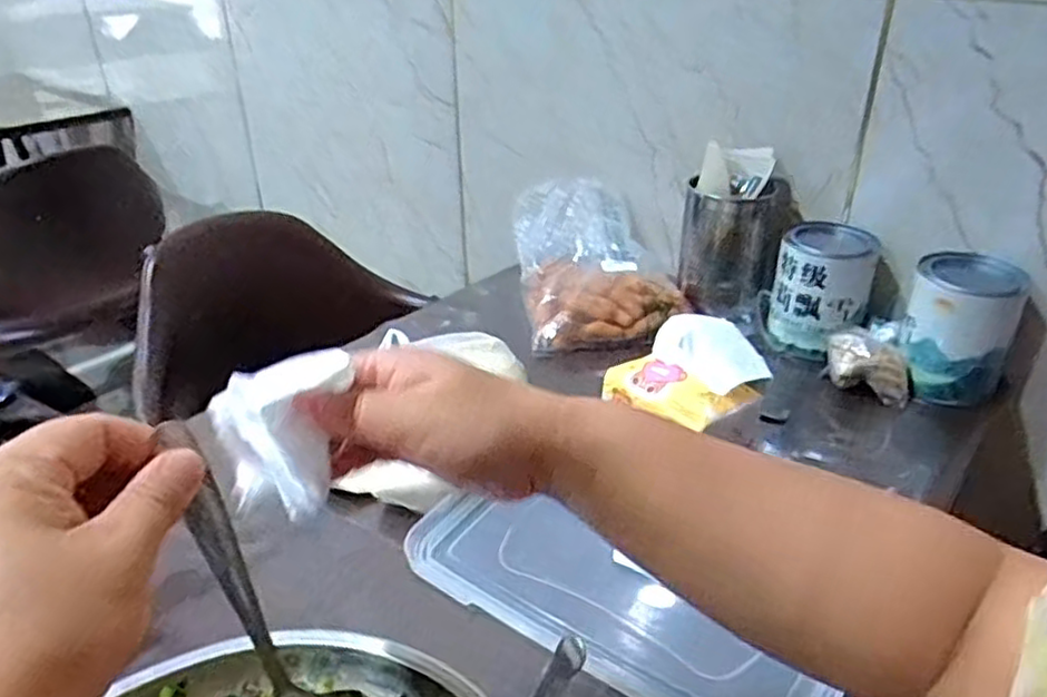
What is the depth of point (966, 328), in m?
0.713
